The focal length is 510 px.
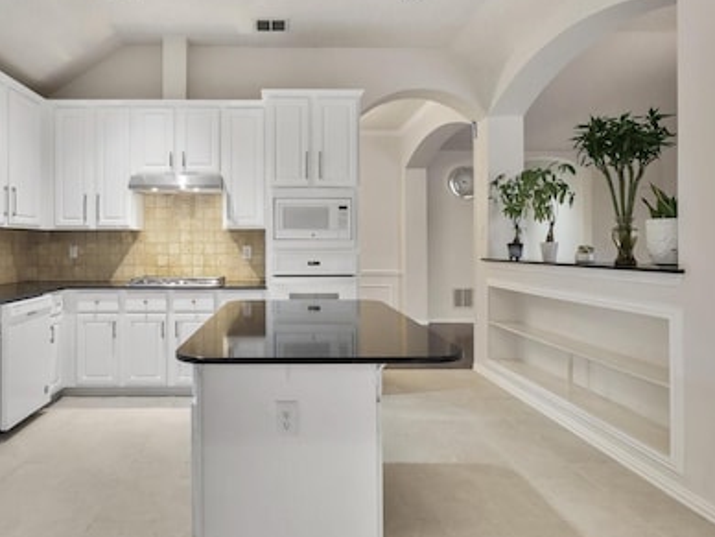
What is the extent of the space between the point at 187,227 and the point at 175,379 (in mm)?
1386

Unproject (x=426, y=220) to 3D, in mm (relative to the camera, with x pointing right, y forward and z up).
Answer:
(1007, 7981, 750)

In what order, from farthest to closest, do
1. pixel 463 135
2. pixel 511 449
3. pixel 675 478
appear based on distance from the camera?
1. pixel 463 135
2. pixel 511 449
3. pixel 675 478

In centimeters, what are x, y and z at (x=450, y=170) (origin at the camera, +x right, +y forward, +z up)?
(141, 823, 156)

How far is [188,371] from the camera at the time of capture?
3.95 metres

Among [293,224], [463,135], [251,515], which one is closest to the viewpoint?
[251,515]

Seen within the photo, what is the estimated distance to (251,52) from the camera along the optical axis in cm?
446

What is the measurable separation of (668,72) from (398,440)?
4.55 metres

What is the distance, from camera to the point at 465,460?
3.05 m

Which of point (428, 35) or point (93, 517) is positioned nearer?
point (93, 517)

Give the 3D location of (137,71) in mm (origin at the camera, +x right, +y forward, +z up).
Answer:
(-2024, 4359, 1807)

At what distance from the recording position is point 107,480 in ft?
8.47

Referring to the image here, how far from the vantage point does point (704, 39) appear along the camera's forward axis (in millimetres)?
2485

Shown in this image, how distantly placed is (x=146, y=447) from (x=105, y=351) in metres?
1.17

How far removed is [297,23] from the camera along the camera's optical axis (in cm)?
403

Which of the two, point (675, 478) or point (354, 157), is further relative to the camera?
point (354, 157)

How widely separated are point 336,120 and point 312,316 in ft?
7.66

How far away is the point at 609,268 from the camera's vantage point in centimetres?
310

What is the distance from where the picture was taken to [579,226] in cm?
719

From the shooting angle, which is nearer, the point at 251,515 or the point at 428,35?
the point at 251,515

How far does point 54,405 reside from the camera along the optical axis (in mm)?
3730

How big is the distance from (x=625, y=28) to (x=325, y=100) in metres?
2.79

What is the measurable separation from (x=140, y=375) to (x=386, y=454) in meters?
2.08
